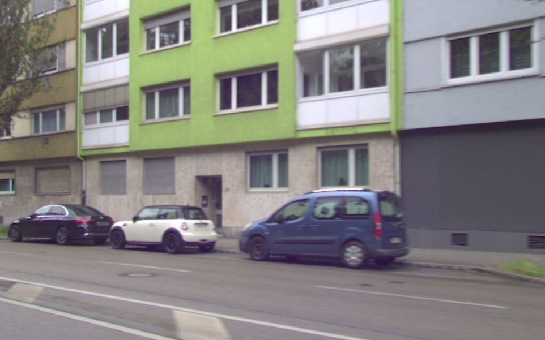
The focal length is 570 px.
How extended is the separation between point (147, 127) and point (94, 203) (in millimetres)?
4936

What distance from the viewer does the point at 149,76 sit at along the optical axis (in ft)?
75.9

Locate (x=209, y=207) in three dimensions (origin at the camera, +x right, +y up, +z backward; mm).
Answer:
(-2528, -1452, -22543)

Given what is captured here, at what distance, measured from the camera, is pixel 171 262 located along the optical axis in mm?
14352

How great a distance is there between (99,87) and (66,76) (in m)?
2.82

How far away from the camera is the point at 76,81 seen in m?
25.9

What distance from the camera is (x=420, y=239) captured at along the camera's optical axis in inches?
659

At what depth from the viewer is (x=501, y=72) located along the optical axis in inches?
613

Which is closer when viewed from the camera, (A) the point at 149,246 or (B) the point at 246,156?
(A) the point at 149,246

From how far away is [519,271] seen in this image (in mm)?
12039

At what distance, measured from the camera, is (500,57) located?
51.2ft

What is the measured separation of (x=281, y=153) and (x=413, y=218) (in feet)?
16.9

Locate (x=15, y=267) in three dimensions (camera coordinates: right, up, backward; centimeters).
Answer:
(-572, -212, -1220)

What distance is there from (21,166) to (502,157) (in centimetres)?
2356

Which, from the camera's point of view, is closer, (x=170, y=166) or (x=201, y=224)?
(x=201, y=224)

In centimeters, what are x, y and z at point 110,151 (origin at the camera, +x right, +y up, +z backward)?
(-712, 78, -2452)

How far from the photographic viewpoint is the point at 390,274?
488 inches

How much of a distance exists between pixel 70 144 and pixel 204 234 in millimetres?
12435

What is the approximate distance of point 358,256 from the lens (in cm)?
1269

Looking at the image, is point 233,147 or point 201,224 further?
point 233,147

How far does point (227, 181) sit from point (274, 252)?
7391mm

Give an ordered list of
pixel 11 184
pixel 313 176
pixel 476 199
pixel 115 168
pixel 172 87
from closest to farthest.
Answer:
pixel 476 199
pixel 313 176
pixel 172 87
pixel 115 168
pixel 11 184

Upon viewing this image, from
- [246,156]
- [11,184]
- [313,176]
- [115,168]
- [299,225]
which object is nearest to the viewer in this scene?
[299,225]
